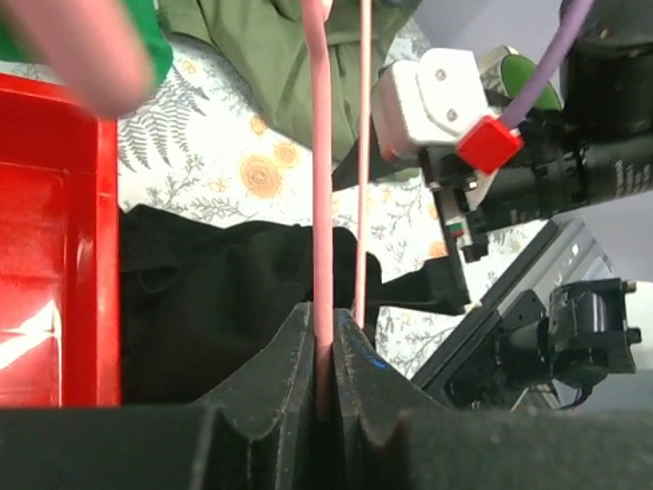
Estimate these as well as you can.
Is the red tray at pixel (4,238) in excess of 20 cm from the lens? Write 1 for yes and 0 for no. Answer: 1
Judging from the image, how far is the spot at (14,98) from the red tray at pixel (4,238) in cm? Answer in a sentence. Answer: In the real scene, the spot at (14,98) and the red tray at pixel (4,238) are separated by 9.4 cm, point to point.
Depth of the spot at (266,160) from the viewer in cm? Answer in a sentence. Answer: The spot at (266,160) is at a depth of 49.3 cm.
